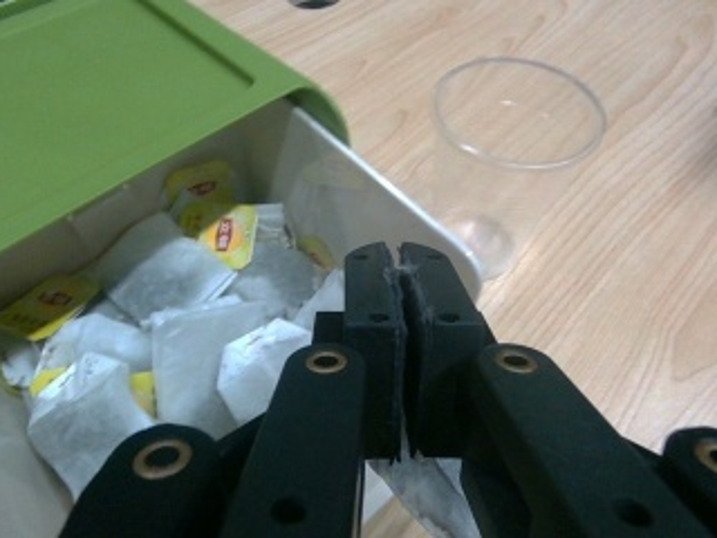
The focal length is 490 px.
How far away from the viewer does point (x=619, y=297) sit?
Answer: 26.0 cm.
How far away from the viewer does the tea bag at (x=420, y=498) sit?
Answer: 9.2 cm.
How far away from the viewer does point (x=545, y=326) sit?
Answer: 25.1 cm.
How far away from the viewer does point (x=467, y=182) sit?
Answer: 20.7 cm.
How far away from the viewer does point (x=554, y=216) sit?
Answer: 29.1 cm.
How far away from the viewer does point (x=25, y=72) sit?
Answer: 16.3 cm.
